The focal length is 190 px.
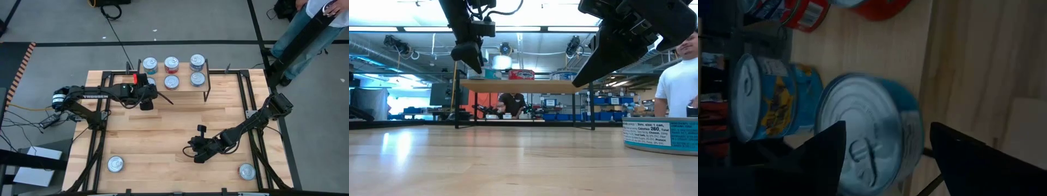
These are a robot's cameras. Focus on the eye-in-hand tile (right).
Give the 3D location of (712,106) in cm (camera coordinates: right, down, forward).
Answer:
(-168.3, 8.7, 194.3)

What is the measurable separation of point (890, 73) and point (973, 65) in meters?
0.152

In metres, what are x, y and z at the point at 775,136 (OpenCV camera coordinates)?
(-0.093, 0.038, 0.178)

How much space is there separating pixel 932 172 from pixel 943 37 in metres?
0.198

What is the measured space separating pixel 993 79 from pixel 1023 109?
0.150ft

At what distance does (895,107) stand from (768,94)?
0.109 metres

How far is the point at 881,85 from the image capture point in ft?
0.389

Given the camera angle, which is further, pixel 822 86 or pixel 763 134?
pixel 822 86

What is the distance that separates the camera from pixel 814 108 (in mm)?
185

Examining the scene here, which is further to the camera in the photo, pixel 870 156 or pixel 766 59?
pixel 766 59

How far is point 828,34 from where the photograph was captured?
197 millimetres

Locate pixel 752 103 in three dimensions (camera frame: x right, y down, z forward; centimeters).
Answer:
(-10.7, 0.5, 16.4)

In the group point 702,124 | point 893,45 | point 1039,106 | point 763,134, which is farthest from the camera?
point 702,124

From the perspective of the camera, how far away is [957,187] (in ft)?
0.258

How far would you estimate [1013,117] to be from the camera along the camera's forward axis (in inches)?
8.25

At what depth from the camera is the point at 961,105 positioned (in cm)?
24.6

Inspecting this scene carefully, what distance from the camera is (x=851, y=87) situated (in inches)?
5.15

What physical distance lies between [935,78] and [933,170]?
0.444 ft

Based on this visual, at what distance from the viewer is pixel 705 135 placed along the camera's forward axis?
1.860m

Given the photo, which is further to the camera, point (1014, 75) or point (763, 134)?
point (1014, 75)

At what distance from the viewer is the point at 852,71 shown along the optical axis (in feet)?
0.563

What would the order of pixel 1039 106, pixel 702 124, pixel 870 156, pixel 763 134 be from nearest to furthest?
pixel 870 156
pixel 763 134
pixel 1039 106
pixel 702 124

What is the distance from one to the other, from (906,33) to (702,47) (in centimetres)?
235.1
